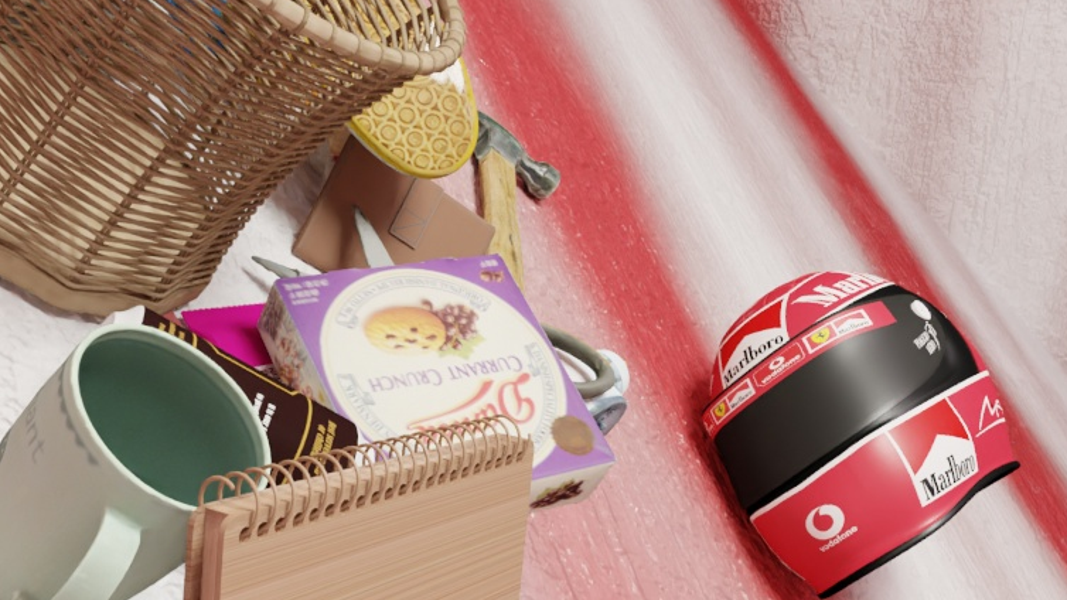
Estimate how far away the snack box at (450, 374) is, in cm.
68.0
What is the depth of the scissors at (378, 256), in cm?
73.3
